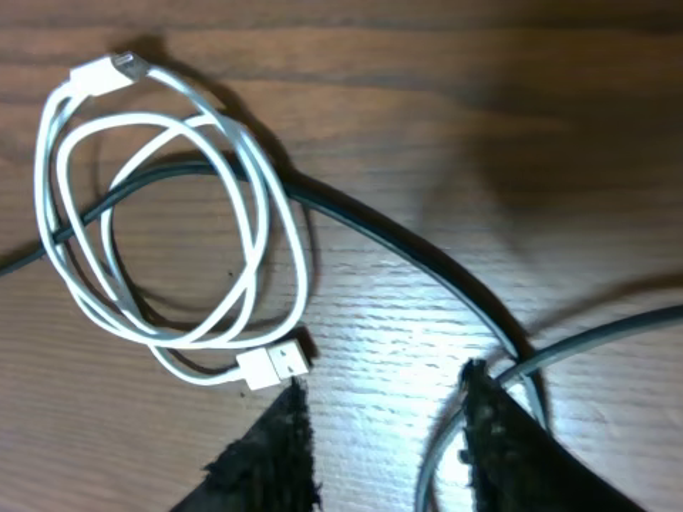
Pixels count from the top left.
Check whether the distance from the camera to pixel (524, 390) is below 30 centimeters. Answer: yes
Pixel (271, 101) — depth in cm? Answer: 14.0 centimeters
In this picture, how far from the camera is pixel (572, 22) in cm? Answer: 10.6 centimeters
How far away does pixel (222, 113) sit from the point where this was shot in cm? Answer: 14.6 centimeters
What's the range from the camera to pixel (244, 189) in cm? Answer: 15.1 centimeters
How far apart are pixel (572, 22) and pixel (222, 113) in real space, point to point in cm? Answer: 10.1 centimeters
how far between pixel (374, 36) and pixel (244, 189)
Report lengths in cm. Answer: 6.2 centimeters
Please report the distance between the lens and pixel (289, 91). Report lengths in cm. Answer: 13.7 centimeters
